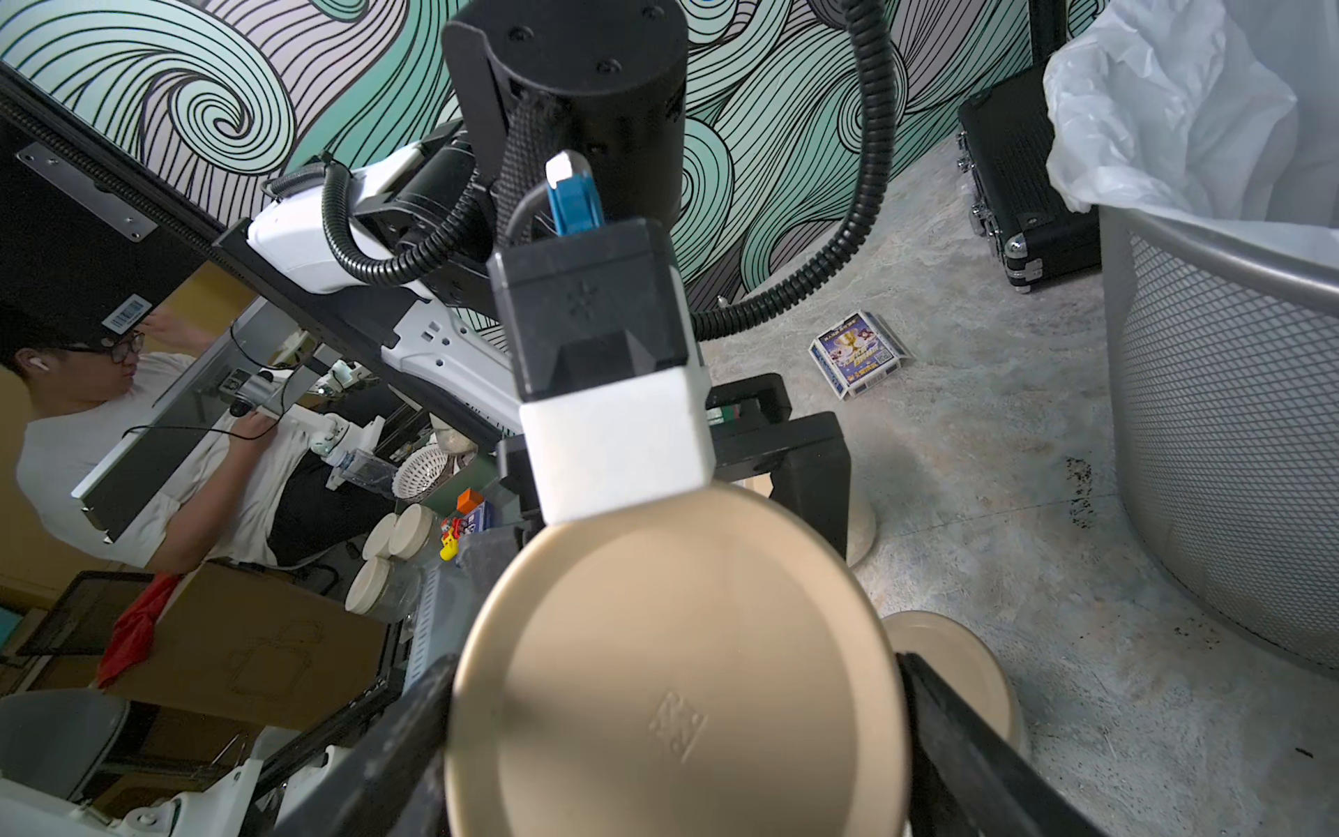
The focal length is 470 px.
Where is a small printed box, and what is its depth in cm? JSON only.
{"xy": [858, 356], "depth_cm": 54.2}
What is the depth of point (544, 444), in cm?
7.9
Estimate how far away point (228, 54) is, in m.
0.483
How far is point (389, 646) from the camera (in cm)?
73.9
